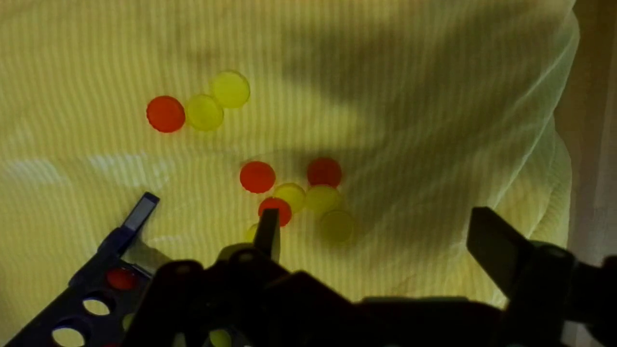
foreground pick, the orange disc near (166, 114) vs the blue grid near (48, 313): the blue grid
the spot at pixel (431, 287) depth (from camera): 33 centimetres
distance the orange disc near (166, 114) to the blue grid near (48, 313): 17 centimetres
